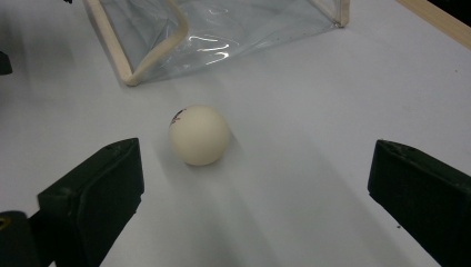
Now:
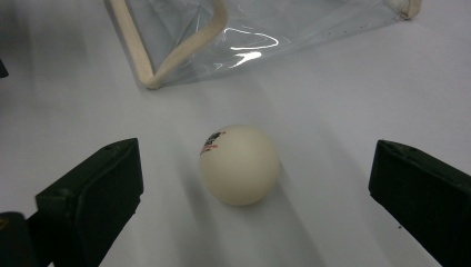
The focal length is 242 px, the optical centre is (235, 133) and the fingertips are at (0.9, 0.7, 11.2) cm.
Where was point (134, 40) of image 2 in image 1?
[116, 48]
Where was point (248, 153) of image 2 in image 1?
[204, 123]
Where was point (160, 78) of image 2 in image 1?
[138, 76]
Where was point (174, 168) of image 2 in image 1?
[151, 144]
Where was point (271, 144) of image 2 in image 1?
[222, 117]
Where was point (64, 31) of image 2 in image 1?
[55, 42]
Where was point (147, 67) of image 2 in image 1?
[126, 68]
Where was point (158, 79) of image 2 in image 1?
[136, 77]
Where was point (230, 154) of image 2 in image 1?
[191, 123]
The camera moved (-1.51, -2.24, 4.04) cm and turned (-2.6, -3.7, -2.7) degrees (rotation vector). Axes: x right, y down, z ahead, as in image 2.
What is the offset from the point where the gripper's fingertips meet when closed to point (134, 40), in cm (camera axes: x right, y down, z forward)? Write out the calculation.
Match in image 1: (116, 48)
Lens distortion: small
With the camera's turn undone = (116, 48) rotated by (2.6, 3.7, 2.7) degrees = (137, 33)
Disparity in y = 33 - 40 = -7 px, too small to triangulate
Estimated depth: about 18.0 cm
Right of the camera = (x - centre x) * depth / focal length = (134 - 235) * 18.0 / 242 = -7.5 cm
Down from the camera = (y - centre y) * depth / focal length = (40 - 133) * 18.0 / 242 = -6.9 cm
From the fingertips = (right, down, depth) - fingertips = (-7.5, -6.9, 18.0) - (0.9, 0.7, 11.2) = (-8.4, -7.6, 6.8) cm
Is that point where the fingertips would close? no
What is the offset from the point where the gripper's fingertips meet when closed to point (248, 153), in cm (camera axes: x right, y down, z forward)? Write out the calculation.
Match in image 1: (204, 123)
Lens distortion: small
With the camera's turn undone = (204, 123) rotated by (2.6, 3.7, 2.7) degrees = (220, 111)
Disparity in y = 111 - 153 = -42 px
Pixels from centre = 111 - 133 = -22 px
Depth = (focal length * move down - pixels from centre * move ahead) / disparity = (242 * (-2.24) - (-22) * 4.04) / (-42) = (-542.08 - (-88.88)) / (-42) = -453.2 / (-42) = 10.8 cm
Right of the camera = (x - centre x) * depth / focal length = (248 - 235) * 10.8 / 242 = 0.6 cm
Down from the camera = (y - centre y) * depth / focal length = (153 - 133) * 10.8 / 242 = 0.9 cm
From the fingertips = (right, down, depth) - fingertips = (0.6, 0.9, 10.8) - (0.9, 0.7, 11.2) = (-0.3, 0.2, -0.4) cm
Is that point where the fingertips would close? yes
